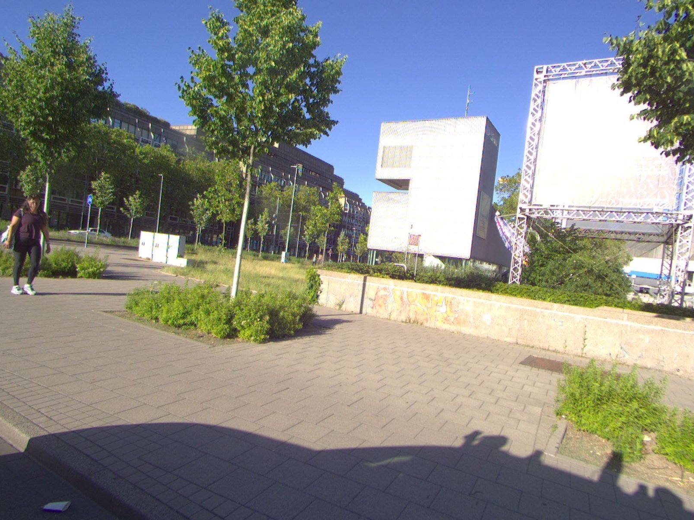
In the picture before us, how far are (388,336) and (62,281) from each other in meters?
7.92

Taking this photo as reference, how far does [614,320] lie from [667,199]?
24.5 ft

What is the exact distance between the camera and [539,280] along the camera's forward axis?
1580 centimetres

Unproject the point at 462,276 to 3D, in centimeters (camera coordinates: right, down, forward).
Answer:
(470, 63, 1703)

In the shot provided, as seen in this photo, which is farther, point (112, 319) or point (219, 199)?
point (219, 199)

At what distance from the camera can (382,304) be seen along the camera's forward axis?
1033cm

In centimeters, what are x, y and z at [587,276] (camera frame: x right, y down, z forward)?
(839, 55, 1437)

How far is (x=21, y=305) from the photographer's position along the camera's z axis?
717 cm

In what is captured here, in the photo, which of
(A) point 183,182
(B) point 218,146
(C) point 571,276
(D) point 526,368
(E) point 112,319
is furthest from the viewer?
(A) point 183,182

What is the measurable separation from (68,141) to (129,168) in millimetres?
56857

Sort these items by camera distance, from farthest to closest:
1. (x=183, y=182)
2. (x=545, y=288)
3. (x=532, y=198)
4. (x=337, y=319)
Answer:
(x=183, y=182)
(x=532, y=198)
(x=545, y=288)
(x=337, y=319)

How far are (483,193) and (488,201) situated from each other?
5.56 feet

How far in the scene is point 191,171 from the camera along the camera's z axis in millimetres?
72423

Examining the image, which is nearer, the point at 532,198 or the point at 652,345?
the point at 652,345

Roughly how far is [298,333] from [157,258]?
17.6m

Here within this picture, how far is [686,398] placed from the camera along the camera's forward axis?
558cm

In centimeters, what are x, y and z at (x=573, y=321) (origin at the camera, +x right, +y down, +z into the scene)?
(440, 116, 801)

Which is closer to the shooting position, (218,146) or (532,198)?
(218,146)

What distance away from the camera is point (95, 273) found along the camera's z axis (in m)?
11.4

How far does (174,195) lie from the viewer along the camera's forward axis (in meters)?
71.8

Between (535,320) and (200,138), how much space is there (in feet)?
23.0

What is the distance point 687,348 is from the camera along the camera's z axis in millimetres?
6988

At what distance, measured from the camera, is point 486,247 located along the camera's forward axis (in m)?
36.6
